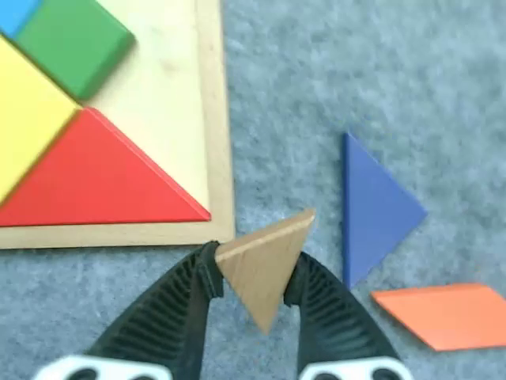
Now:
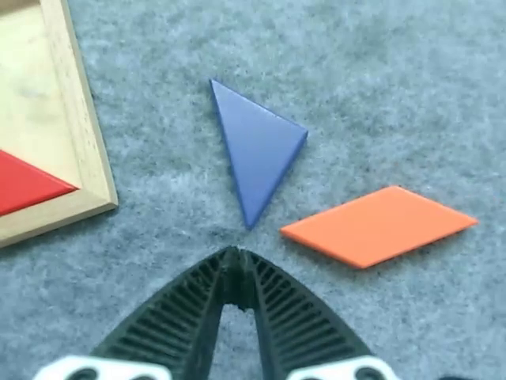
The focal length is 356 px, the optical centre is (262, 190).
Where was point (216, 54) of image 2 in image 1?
[356, 96]
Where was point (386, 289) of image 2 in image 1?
[443, 363]
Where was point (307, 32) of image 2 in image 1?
[458, 94]
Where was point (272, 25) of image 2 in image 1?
[424, 77]
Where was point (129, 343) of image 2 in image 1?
on the gripper
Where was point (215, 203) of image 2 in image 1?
[319, 251]
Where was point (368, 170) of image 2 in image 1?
[467, 258]
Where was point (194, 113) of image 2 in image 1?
[318, 156]
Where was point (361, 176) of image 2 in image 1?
[459, 261]
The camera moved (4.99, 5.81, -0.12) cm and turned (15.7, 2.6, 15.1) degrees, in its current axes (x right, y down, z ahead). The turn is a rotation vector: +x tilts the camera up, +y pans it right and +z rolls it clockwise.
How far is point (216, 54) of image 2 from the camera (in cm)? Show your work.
Match in image 1: (356, 96)
Lens distortion: small
Corrected for the turn = (356, 96) rotated by (-15.7, -2.6, -15.1) degrees = (322, 177)
Disparity in y = 177 - 54 = 123 px
Pixels from centre = 177 - 190 = -13 px
Depth = (focal length * move down - pixels from centre * move ahead) / disparity = (356 * 5.81 - (-13) * (-0.12)) / 123 = (2068.36 - 1.56) / 123 = 2066.8 / 123 = 16.8 cm
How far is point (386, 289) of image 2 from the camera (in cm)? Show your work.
Match in image 1: (443, 363)
Lens distortion: small
Corrected for the turn = (443, 363) rotated by (-15.7, -2.6, -15.1) degrees = (510, 433)
Disparity in y = 433 - 289 = 144 px
Pixels from centre = 433 - 190 = 243 px
Depth = (focal length * move down - pixels from centre * move ahead) / disparity = (356 * 5.81 - 243 * (-0.12)) / 144 = (2068.36 - (-29.16)) / 144 = 2097.52 / 144 = 14.6 cm
